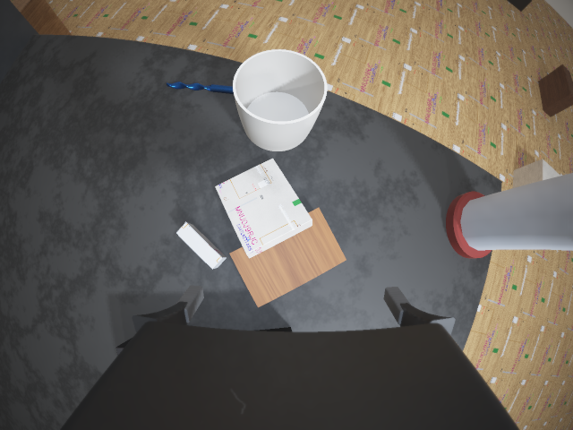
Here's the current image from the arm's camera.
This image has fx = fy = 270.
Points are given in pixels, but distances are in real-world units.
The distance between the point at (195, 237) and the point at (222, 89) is 0.187 m.
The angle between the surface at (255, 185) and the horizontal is 20 deg.
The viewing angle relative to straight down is 9 deg.
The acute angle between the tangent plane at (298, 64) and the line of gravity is 1 deg.
